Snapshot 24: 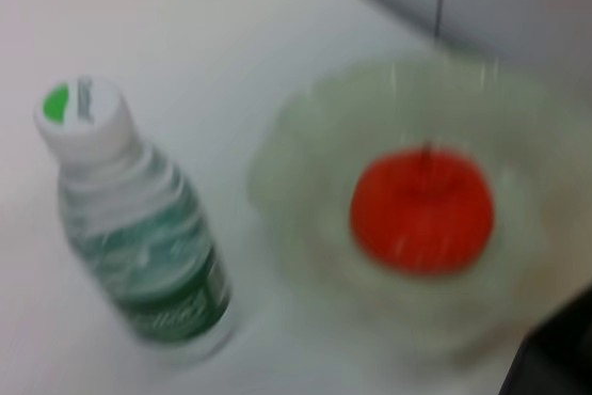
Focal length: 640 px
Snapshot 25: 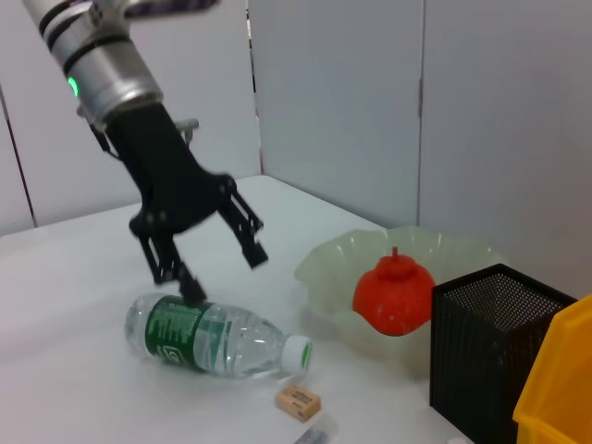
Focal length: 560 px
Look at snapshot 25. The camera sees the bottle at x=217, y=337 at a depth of 488 millimetres.
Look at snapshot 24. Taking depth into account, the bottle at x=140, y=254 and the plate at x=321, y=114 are 178 millimetres apart.
